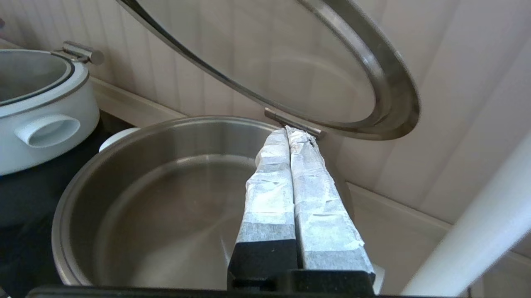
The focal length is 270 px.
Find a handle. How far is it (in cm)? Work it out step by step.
Position in the image: (50, 129)
Edges: (43, 116), (53, 145)
Size in the image = sqrt((53 - 43)^2 + (145 - 116)^2) = 31 px
Real size: about 4.9 cm
Depth = focal length * real size / size in the image = 270 * 4.9 / 31 = 42.7 cm
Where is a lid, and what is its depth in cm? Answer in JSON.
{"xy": [320, 69], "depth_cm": 40.3}
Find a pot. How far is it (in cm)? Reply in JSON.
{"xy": [150, 211], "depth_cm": 38.3}
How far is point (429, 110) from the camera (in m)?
0.350
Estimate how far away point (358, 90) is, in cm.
38.8
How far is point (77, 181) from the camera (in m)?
0.309
